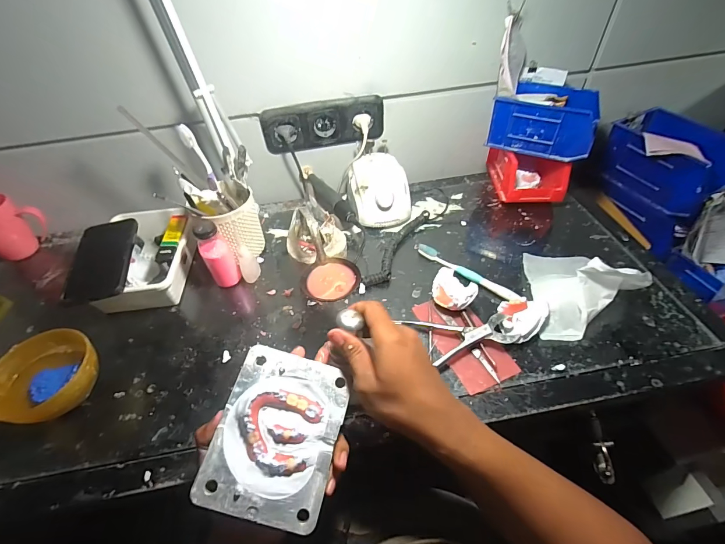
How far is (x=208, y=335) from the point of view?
49.1 centimetres

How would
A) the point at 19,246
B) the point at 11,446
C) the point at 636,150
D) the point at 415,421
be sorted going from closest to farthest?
the point at 415,421 < the point at 11,446 < the point at 19,246 < the point at 636,150

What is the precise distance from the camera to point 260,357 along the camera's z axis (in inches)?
13.71

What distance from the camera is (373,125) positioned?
2.129 feet

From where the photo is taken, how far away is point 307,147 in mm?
658

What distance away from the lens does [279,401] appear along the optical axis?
0.330 meters

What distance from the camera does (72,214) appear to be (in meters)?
0.655

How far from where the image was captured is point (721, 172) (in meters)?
0.642

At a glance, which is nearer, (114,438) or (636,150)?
(114,438)

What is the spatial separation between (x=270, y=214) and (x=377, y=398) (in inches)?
18.32

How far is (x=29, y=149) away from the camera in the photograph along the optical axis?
574mm

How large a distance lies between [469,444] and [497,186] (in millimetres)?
530

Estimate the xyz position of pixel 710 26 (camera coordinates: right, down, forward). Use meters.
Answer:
(0.674, -0.476, 0.678)

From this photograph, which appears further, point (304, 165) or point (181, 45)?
point (304, 165)

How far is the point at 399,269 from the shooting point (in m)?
0.566

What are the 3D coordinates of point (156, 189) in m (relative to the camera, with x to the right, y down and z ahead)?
(-0.386, -0.155, 0.655)

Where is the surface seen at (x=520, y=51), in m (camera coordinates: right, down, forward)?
(0.256, -0.358, 0.567)

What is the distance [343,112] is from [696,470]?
31.46 inches

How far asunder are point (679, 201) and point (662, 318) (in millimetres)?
323

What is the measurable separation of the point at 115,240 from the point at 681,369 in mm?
789

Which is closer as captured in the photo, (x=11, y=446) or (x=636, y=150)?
(x=11, y=446)

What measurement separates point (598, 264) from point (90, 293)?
66.8 centimetres

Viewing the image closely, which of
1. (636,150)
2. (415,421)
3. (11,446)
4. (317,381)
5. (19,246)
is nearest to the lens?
(415,421)
